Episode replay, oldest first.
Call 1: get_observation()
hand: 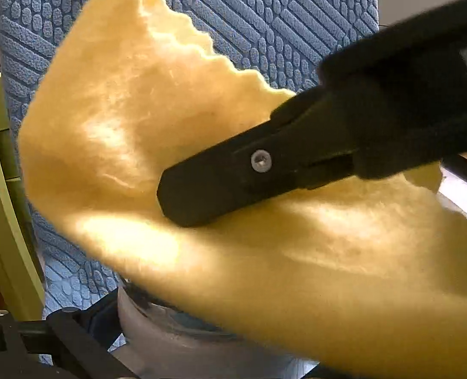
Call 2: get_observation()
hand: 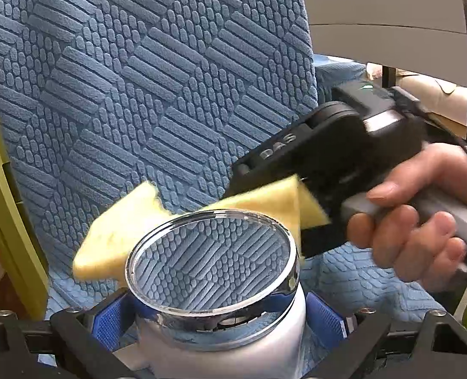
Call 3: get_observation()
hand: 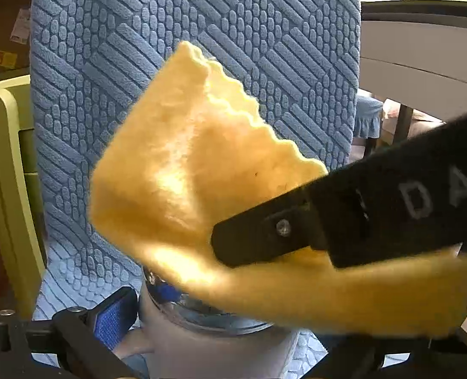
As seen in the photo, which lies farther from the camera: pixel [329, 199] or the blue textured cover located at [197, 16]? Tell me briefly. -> The blue textured cover located at [197, 16], it's more distant.
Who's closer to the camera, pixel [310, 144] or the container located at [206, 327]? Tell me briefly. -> The nearer one is the container located at [206, 327].
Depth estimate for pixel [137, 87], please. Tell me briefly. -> Looks like 27.7 cm.
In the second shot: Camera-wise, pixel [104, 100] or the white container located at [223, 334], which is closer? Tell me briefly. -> The white container located at [223, 334] is nearer the lens.
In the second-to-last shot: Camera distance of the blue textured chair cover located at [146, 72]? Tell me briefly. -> I'd estimate 29.7 cm.
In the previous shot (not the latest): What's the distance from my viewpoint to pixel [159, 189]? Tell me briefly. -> Pixel [159, 189] sits about 32.4 cm away.
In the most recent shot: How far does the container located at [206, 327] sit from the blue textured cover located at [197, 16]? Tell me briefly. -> It comes to 28.1 cm.
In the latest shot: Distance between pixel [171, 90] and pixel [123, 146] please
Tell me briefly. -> approx 2.8 cm
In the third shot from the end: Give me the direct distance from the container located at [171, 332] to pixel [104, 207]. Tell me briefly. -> My estimate is 4.3 cm.
